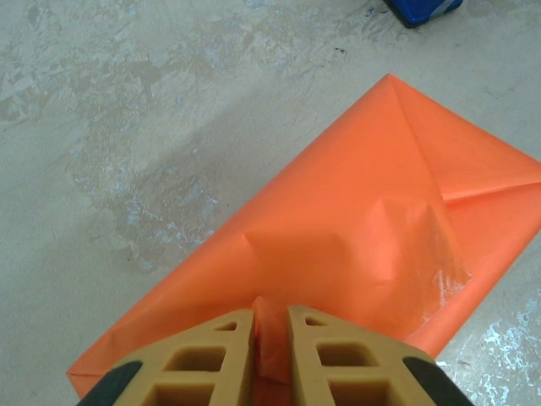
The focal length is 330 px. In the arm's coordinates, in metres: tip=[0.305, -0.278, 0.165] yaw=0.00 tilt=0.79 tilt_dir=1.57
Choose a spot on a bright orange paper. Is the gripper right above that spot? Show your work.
Bright orange paper: pixel (395, 222)
Where the gripper would land: (270, 321)
Gap right in the image ≈ 0.034 m
Gap up in the image ≈ 0.026 m
Image right, in the arm's axes = (cos(yaw), sin(yaw)) = (cos(0.00), sin(0.00)) = (1.000, 0.000)
Image up, in the arm's axes = (-sin(yaw), cos(yaw)) = (0.000, 1.000)
Move = gap right × image right + gap up × image up = 0.034 × (1.000, 0.000) + 0.026 × (0.000, 1.000) = (0.034, 0.026) m
Goal = tip + move = (0.305, -0.278) + (0.034, 0.026) = (0.339, -0.252) m
Distance to move = √(0.034² + 0.026²) = 0.043 m
Lined up (within 0.02 m)? 0.043 ≥ 0.02, so no
